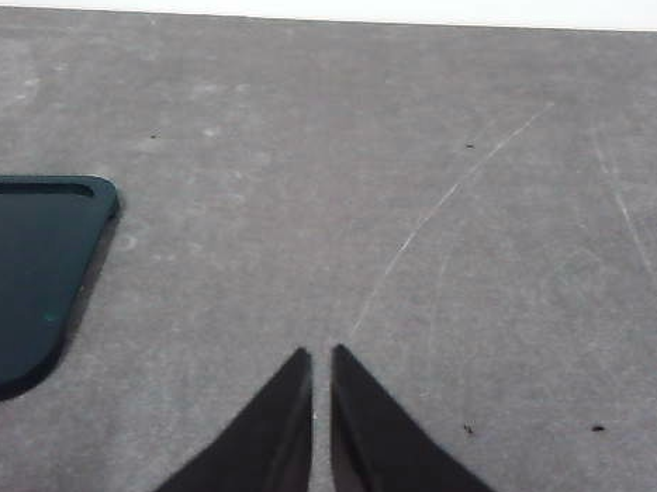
Quick one: point 30,111 or point 101,321, which is farther out from the camera? point 30,111
Would you say point 476,51 is behind point 3,186, depth-wise, from the camera's view? (Y/N) Y
Point 400,412 and point 0,343: which is further from the camera? point 0,343
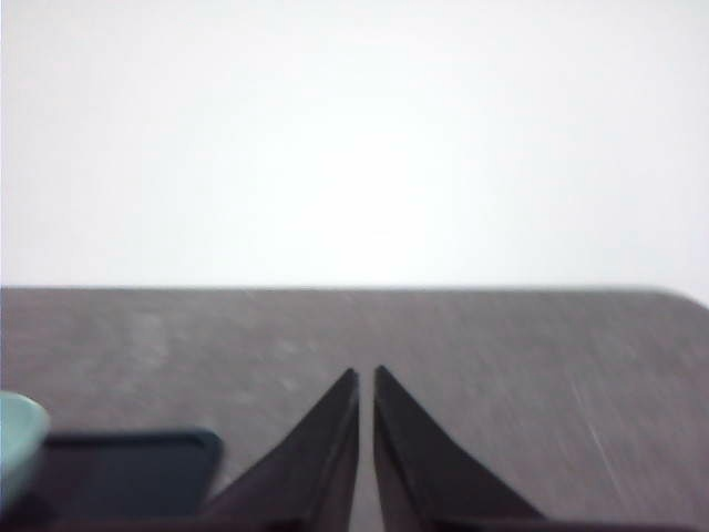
Quick one: point 207,471 or point 687,74, which is farther out from the camera? point 687,74
